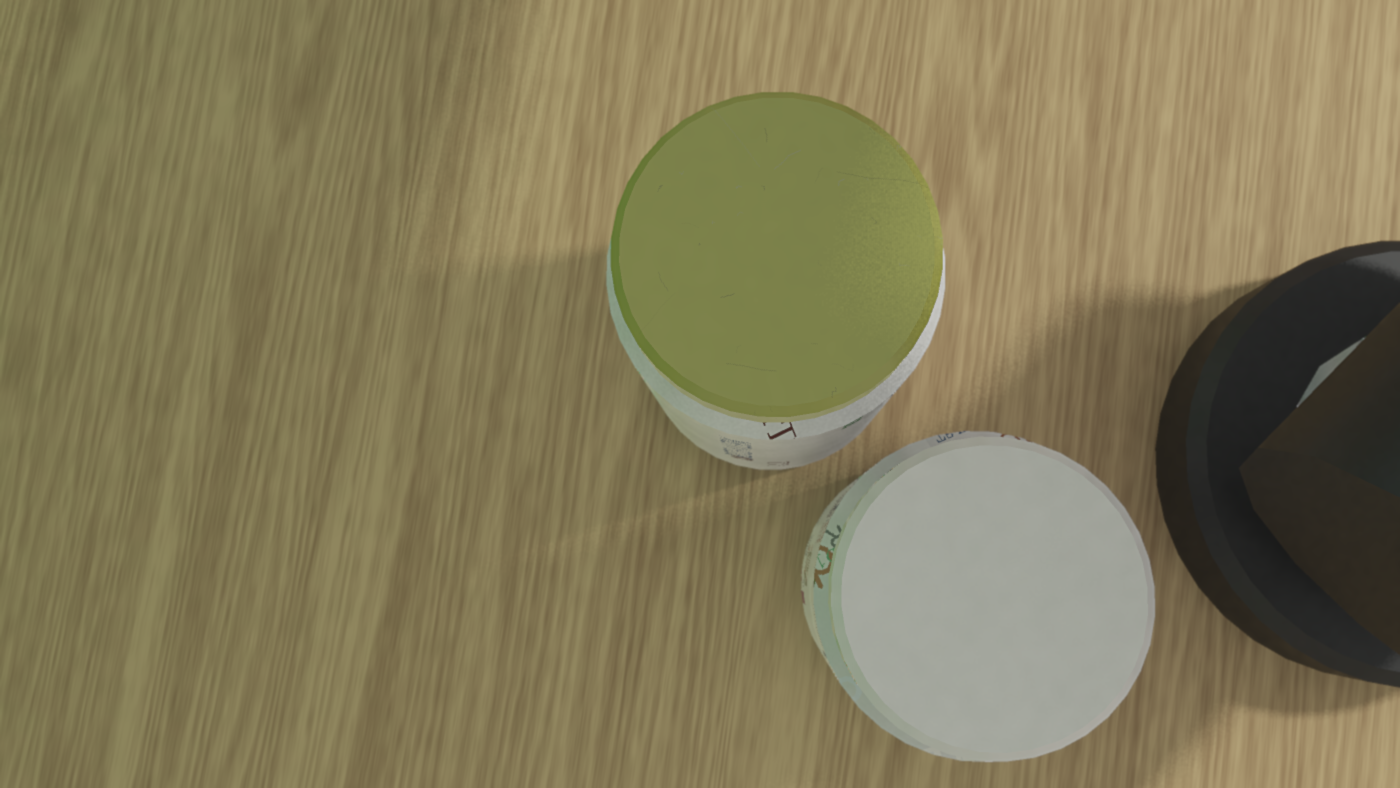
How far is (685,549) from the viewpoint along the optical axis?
37.7 cm

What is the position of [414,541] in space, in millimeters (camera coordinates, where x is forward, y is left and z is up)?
(381, 84, -43)

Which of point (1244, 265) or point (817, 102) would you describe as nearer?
point (817, 102)

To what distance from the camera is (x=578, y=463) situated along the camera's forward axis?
38.1 centimetres

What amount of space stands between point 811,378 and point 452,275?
16.8cm

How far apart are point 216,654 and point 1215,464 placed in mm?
285

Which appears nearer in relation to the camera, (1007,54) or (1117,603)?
(1117,603)

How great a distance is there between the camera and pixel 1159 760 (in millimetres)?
364

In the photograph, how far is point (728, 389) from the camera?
257mm

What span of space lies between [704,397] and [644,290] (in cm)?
2.5

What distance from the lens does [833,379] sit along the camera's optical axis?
0.256 m

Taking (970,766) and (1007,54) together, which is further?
(1007,54)

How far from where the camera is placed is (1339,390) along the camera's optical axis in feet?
0.876

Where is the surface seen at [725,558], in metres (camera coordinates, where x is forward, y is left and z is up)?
(0.376, -0.007, -0.048)

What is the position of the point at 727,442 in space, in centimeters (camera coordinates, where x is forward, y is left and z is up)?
(30.1, -0.6, -1.1)

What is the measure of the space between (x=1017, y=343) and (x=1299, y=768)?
142 millimetres

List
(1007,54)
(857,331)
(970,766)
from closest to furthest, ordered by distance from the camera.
1. (857,331)
2. (970,766)
3. (1007,54)

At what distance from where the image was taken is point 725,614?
1.227ft

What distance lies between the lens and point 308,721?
1.233ft

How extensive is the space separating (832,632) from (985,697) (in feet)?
0.119

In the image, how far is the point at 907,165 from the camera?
0.261 meters

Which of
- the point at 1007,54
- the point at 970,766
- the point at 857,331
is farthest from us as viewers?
the point at 1007,54
